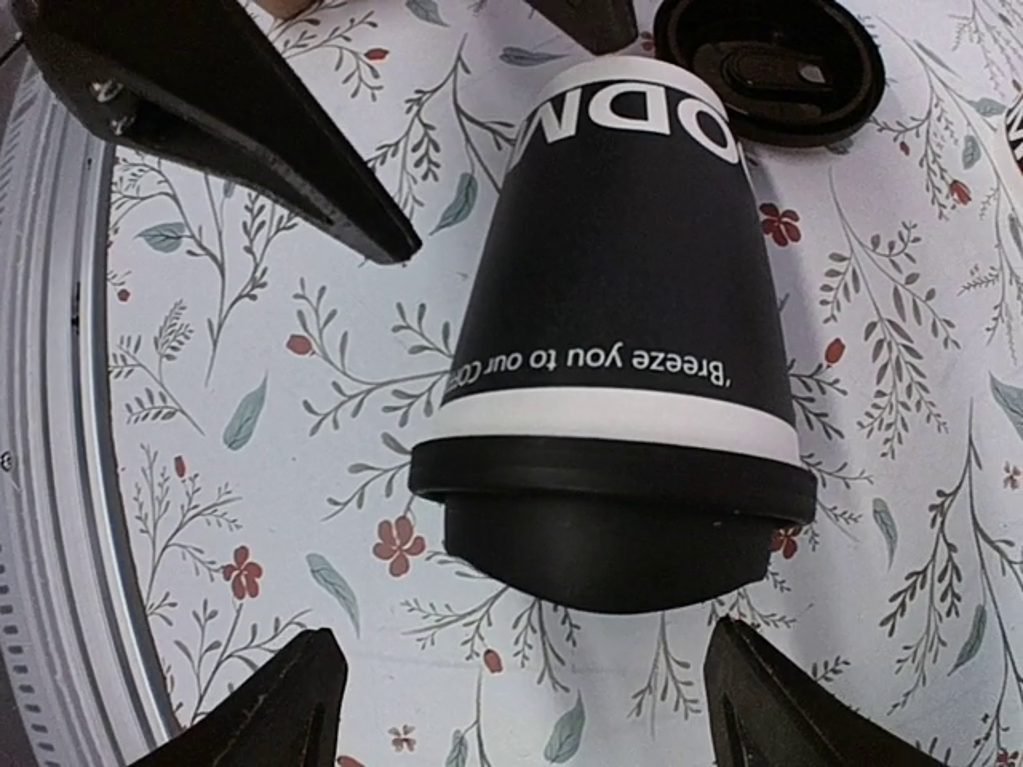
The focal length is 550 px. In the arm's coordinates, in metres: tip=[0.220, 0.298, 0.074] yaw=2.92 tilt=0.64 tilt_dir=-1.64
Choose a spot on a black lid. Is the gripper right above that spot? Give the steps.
Black lid: pixel (793, 67)
Going straight down, the gripper lands at: (546, 590)
Gap right in the image ≈ 0.108 m
Gap up in the image ≈ 0.185 m
Image right, in the arm's axes = (cos(yaw), sin(yaw)) = (cos(2.92), sin(2.92)) = (-0.976, 0.220)
Image up, in the arm's axes = (-sin(yaw), cos(yaw)) = (-0.220, -0.976)
Move = gap right * image right + gap up * image up = 0.108 * (-0.976, 0.220) + 0.185 * (-0.220, -0.976) = (-0.146, -0.157) m
New position = tip + move = (0.220, 0.298) + (-0.146, -0.157) = (0.074, 0.141) m
Distance to move = sqrt((-0.146)^2 + (-0.157)^2) = 0.214 m
Lined up (within 0.02 m)? 0.214 >= 0.02, so no
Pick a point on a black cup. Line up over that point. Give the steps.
Black cup: pixel (613, 467)
Going straight down, the gripper lands at: (546, 590)
Gap right in the image ≈ 0.017 m
Gap up in the image ≈ 0.036 m
Image right, in the arm's axes = (cos(yaw), sin(yaw)) = (cos(2.92), sin(2.92)) = (-0.976, 0.220)
Image up, in the arm's axes = (-sin(yaw), cos(yaw)) = (-0.220, -0.976)
Move = gap right * image right + gap up * image up = 0.017 * (-0.976, 0.220) + 0.036 * (-0.220, -0.976) = (-0.025, -0.031) m
New position = tip + move = (0.220, 0.298) + (-0.025, -0.031) = (0.195, 0.267) m
Distance to move = sqrt((-0.025)^2 + (-0.031)^2) = 0.040 m
Lined up to begin with (within 0.02 m)? 0.040 >= 0.02, so no
